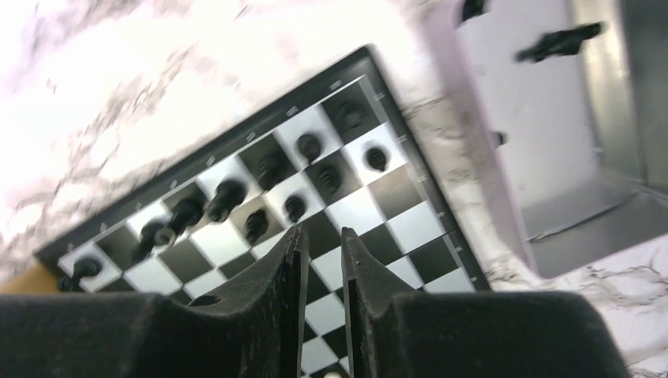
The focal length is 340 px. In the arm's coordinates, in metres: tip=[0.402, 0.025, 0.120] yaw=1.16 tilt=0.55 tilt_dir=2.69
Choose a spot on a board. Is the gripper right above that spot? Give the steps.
Board: pixel (386, 202)
Where the gripper would land: (325, 179)
Gap right in the image ≈ 0.042 m
Gap up in the image ≈ -0.019 m
Image right, in the arm's axes = (cos(yaw), sin(yaw)) = (cos(1.16), sin(1.16)) = (0.399, 0.917)
Image up, in the arm's axes = (-sin(yaw), cos(yaw)) = (-0.917, 0.399)
Move = gap right × image right + gap up × image up = 0.042 × (0.399, 0.917) + (-0.019) × (-0.917, 0.399) = (0.034, 0.031) m
New position = tip + move = (0.402, 0.025) + (0.034, 0.031) = (0.436, 0.056) m
Length of the move = √(0.034² + 0.031²) = 0.046 m
Lined up (within 0.02 m)? 0.046 ≥ 0.02, so no
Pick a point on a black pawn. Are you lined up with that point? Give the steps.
Black pawn: pixel (376, 159)
Where the gripper would land: (325, 179)
Gap right in the image ≈ 0.033 m
Gap up in the image ≈ 0.013 m
Image right, in the arm's axes = (cos(yaw), sin(yaw)) = (cos(1.16), sin(1.16)) = (0.399, 0.917)
Image up, in the arm's axes = (-sin(yaw), cos(yaw)) = (-0.917, 0.399)
Move = gap right × image right + gap up × image up = 0.033 × (0.399, 0.917) + 0.013 × (-0.917, 0.399) = (0.001, 0.035) m
New position = tip + move = (0.402, 0.025) + (0.001, 0.035) = (0.403, 0.060) m
Length of the move = √(0.001² + 0.035²) = 0.035 m
Lined up (within 0.02 m)? 0.035 ≥ 0.02, so no
